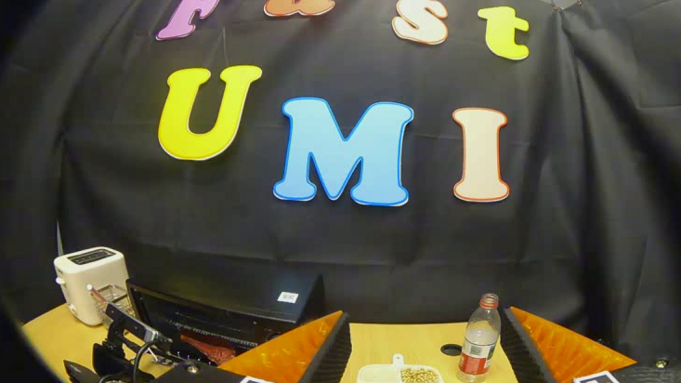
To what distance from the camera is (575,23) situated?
798 mm

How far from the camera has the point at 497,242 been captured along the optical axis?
73.6cm

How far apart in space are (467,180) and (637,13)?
106.3 cm

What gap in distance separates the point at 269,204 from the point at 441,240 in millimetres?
461

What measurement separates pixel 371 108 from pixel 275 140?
27.4cm

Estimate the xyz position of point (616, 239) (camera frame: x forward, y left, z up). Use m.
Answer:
(0.605, -0.823, -0.175)

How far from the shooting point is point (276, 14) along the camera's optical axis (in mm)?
810

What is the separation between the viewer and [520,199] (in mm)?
755

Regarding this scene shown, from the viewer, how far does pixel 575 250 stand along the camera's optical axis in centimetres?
72.7

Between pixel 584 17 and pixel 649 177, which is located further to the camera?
pixel 584 17

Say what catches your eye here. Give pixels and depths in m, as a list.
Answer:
- oven (232, 310): 0.379 m

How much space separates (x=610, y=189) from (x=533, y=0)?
40.89 inches

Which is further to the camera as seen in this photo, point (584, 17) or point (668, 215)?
point (584, 17)

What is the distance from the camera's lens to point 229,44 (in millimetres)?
795

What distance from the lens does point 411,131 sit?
77.7cm

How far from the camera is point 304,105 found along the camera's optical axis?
777 mm

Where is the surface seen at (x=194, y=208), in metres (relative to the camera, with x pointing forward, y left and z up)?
(0.763, 0.414, -0.052)
